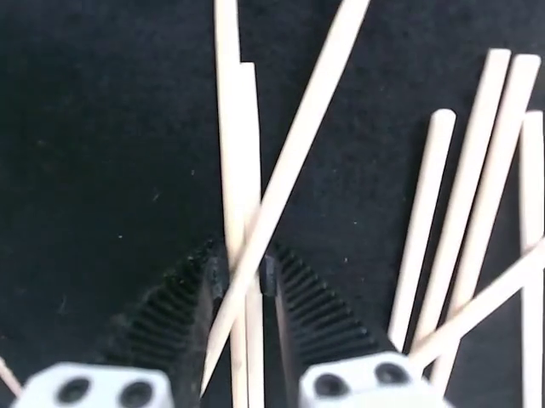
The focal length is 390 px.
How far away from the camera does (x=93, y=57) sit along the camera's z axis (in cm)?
9.9

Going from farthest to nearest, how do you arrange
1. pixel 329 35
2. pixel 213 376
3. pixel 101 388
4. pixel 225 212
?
pixel 213 376
pixel 225 212
pixel 329 35
pixel 101 388

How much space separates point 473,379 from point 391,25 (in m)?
0.13

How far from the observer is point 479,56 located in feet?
0.32

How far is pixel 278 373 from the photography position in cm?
14.1

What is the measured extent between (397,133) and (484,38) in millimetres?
30

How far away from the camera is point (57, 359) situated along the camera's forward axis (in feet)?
0.46

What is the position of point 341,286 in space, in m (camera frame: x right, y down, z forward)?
(0.024, 0.028, 0.126)

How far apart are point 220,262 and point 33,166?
0.197ft

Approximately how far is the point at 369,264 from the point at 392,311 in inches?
0.81

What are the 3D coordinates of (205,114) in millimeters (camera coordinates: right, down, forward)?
(-17, -23, 104)

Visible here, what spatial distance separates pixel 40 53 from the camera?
9.9cm

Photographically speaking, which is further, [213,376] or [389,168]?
[213,376]

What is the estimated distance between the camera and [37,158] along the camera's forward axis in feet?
0.36

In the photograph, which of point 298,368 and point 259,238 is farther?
point 259,238

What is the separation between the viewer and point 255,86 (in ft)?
0.33

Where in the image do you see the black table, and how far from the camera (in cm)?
[86,127], 10.6 cm

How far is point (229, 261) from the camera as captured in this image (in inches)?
4.71
